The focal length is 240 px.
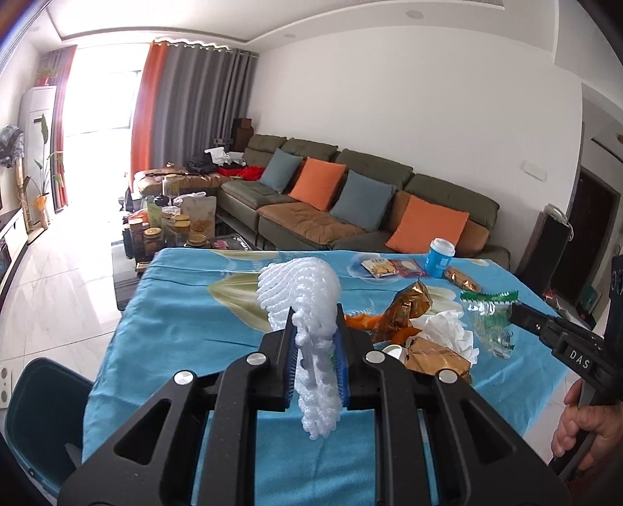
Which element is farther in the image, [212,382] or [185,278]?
[185,278]

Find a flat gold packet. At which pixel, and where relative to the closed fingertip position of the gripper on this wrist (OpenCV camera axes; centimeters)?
(436,358), offset (12.1, 6.9, 6.4)

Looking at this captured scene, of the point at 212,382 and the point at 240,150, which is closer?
the point at 212,382

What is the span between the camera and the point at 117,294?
24.13 inches

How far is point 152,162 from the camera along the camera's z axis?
2.643 m

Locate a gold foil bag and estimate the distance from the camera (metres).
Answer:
[409,310], 0.268 metres

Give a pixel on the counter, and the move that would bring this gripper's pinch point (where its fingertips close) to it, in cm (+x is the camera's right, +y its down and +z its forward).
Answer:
(187, 323), offset (-14.3, 4.7, 10.7)

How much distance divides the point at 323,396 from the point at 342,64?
279.6 centimetres

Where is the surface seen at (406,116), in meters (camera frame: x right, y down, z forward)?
(0.780, -1.134, 1.662)

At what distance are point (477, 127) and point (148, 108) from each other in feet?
12.111

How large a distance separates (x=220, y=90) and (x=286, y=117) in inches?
50.90

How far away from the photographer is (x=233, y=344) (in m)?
0.232

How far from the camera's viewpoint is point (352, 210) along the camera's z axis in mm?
1661

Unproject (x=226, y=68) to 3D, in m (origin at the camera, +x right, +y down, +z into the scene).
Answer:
(-1.308, -2.766, 2.644)

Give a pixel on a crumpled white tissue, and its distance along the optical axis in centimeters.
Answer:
(448, 335), 25.6 centimeters

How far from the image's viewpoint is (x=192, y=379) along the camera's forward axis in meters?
0.061

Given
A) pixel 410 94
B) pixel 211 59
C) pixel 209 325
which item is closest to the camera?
pixel 209 325

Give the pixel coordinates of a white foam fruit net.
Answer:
[302, 296]

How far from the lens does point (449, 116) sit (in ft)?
4.617

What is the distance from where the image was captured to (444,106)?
140.9cm

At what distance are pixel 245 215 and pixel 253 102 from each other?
7.822 feet

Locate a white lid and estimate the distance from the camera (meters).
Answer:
(442, 245), 0.455 meters

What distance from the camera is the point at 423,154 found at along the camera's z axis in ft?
5.384
